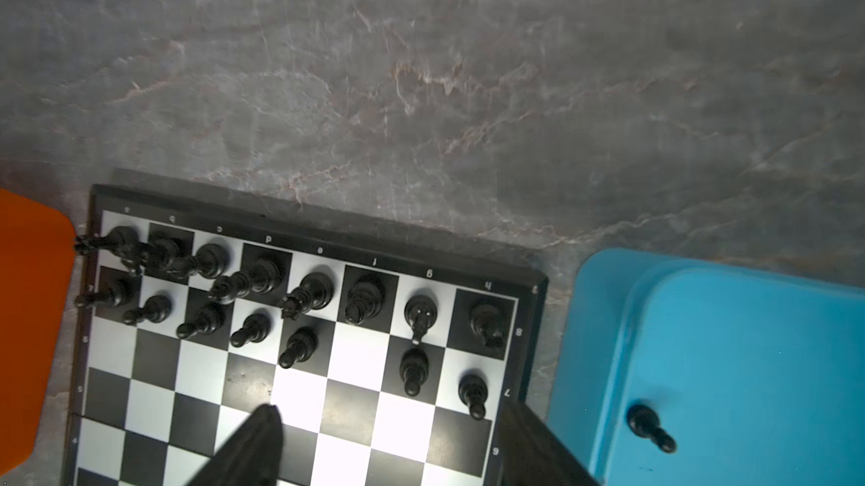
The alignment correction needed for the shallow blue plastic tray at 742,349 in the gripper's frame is 19 centimetres to the right and 4 centimetres down.
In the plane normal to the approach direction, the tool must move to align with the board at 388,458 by 0 centimetres to the right and 10 centimetres down.
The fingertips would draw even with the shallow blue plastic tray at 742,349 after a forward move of 6 centimetres.
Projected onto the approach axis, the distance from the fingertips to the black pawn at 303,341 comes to 8 centimetres.
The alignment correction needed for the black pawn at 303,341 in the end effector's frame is 5 centimetres to the left and 5 centimetres down.
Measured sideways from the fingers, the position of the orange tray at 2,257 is 22 centimetres to the left.
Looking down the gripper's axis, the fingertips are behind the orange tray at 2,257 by 10 centimetres.
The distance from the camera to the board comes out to 19 centimetres.
